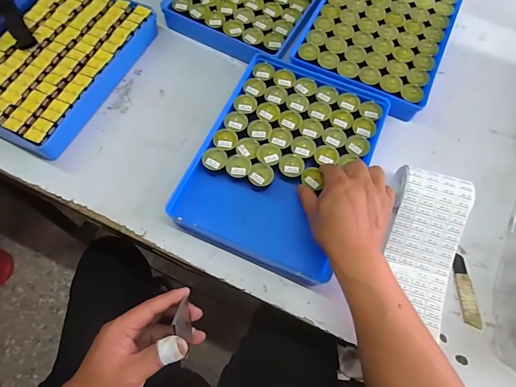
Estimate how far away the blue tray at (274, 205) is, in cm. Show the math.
Edge pixels: (311, 72), (240, 257)
True span ≈ 29.3 cm
Span in the image = √((311 - 240)² + (257 - 72)²) = 198 px
Focal length ≈ 330 px
Distance = focal length · true span / span in the image = 330 · 29.3 / 198 = 48.8 cm
